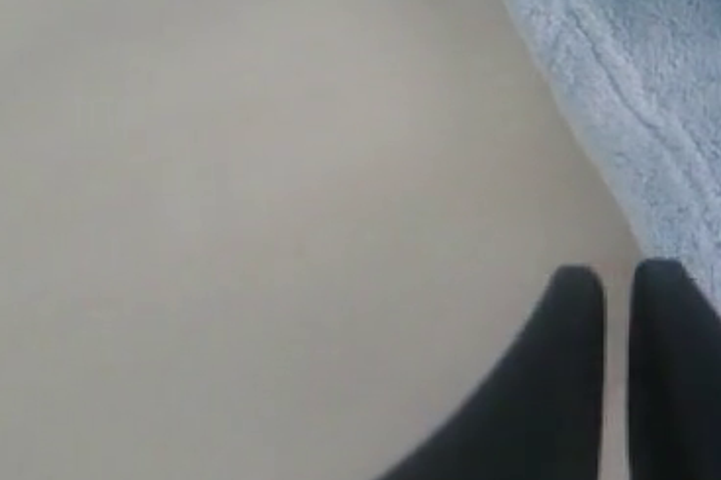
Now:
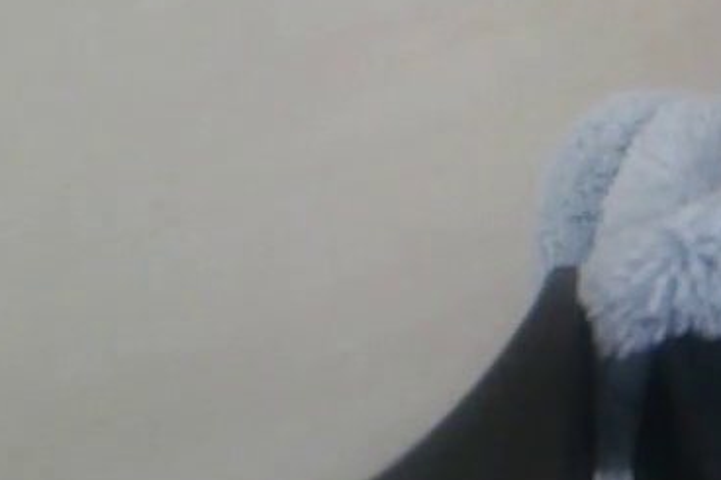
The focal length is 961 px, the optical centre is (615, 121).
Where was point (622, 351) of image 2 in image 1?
moved
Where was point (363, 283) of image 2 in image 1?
out of view
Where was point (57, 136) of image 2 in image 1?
out of view
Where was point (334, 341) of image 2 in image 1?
out of view
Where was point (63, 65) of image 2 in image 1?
out of view
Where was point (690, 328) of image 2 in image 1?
on the gripper
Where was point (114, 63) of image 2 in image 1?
out of view
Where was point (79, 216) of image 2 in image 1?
out of view
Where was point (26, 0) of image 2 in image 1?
out of view
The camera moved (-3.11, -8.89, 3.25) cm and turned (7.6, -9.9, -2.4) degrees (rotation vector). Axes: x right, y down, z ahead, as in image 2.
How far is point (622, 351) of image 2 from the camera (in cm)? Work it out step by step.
Match in image 1: it moved, so can't triangulate
Depth ≈ 9.9 cm
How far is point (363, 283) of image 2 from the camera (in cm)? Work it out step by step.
Match in image 1: out of view, so can't triangulate
Depth ≈ 30.0 cm
